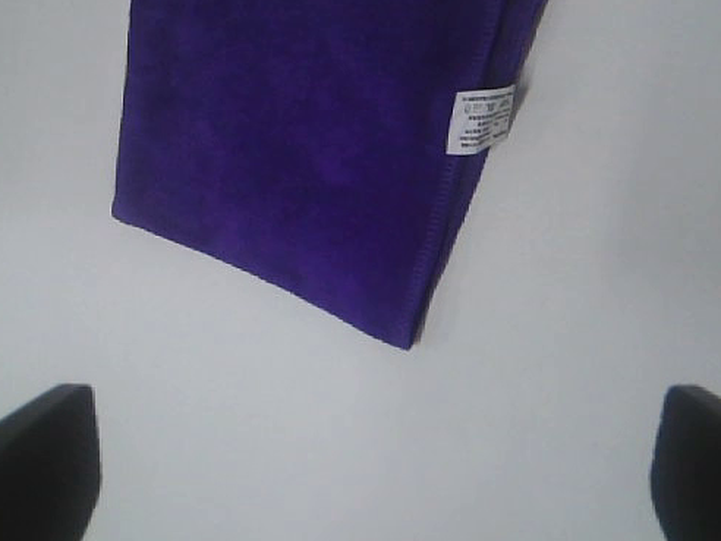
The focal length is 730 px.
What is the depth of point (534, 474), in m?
0.307
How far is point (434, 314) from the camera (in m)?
0.318
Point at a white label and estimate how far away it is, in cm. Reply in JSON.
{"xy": [481, 120], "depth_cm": 28.6}
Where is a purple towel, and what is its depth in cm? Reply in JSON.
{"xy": [301, 53], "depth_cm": 32.5}
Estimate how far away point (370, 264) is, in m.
0.323
